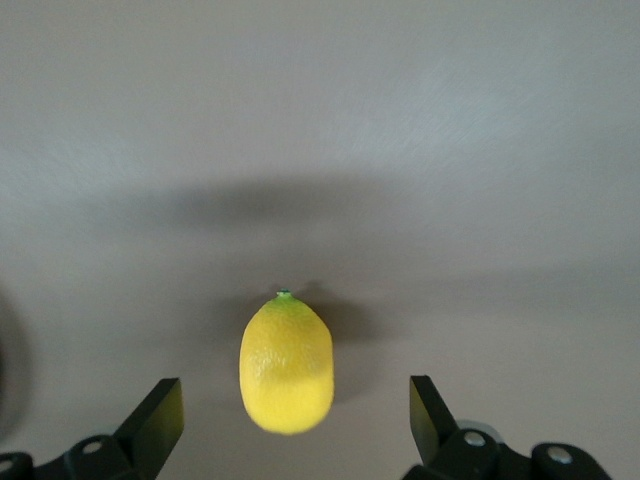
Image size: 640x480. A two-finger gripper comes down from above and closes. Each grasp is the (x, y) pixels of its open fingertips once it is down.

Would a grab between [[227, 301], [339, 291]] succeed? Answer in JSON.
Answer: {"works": false, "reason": "slips"}

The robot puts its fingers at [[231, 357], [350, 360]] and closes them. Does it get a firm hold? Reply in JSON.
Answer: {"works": true}

